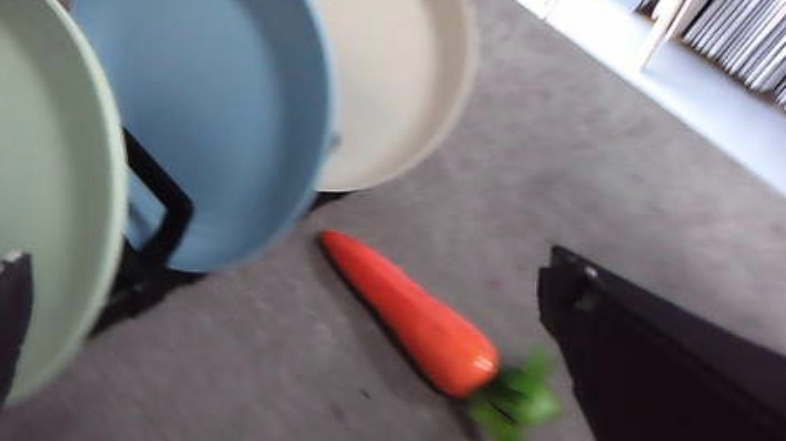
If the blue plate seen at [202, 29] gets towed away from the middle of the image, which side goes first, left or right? left
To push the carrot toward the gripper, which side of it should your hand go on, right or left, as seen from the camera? right
